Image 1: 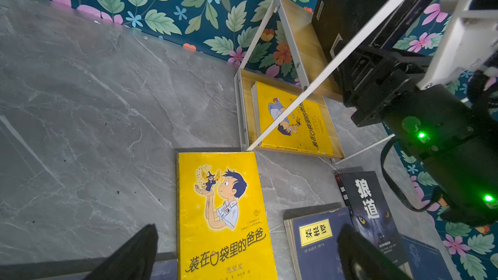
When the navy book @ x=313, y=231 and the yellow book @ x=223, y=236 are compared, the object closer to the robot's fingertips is the yellow book.
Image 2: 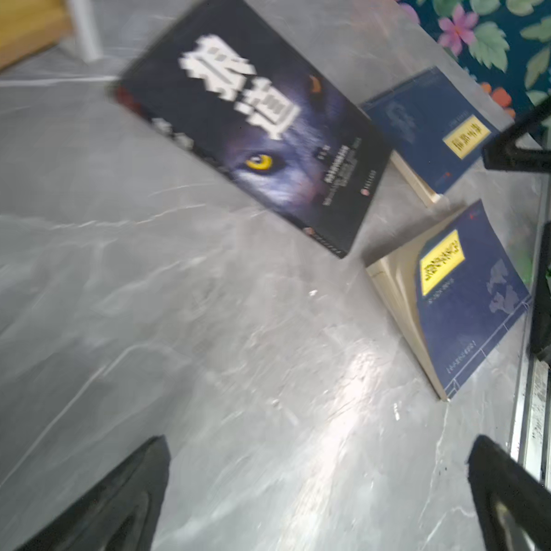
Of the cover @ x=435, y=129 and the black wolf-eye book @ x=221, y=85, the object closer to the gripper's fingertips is the black wolf-eye book.
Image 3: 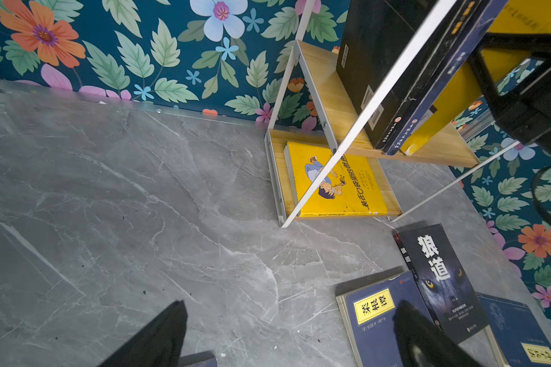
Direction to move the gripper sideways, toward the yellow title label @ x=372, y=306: right.
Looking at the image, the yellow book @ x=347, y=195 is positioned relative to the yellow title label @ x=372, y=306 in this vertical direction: up.
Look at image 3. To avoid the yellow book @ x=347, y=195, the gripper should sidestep left.
